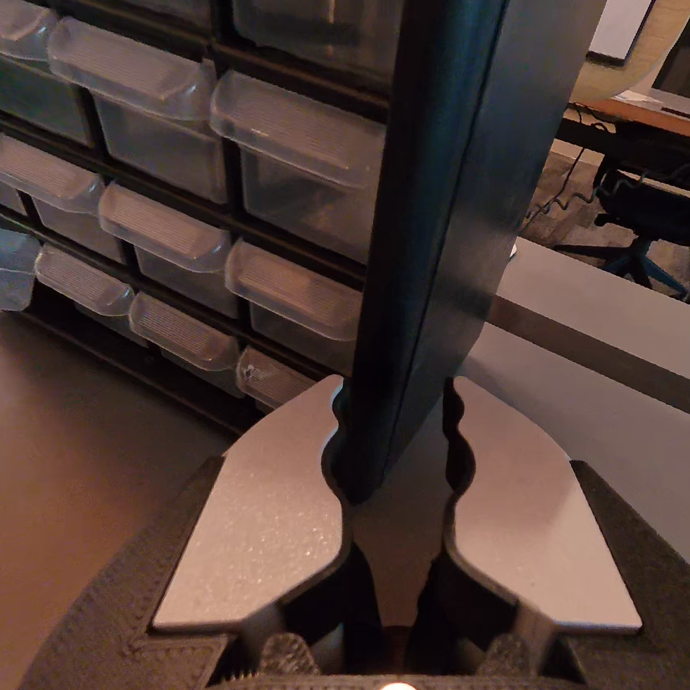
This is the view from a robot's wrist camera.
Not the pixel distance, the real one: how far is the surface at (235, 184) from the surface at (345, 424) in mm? 86 millimeters
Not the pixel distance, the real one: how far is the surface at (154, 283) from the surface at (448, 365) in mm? 139 millimeters
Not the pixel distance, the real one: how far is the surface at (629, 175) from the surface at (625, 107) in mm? 566 millimeters
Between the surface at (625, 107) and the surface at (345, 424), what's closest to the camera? the surface at (345, 424)
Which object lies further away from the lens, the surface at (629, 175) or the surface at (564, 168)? the surface at (564, 168)
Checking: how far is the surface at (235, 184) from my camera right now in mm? 156 millimeters
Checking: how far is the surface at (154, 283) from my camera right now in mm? 210 millimeters
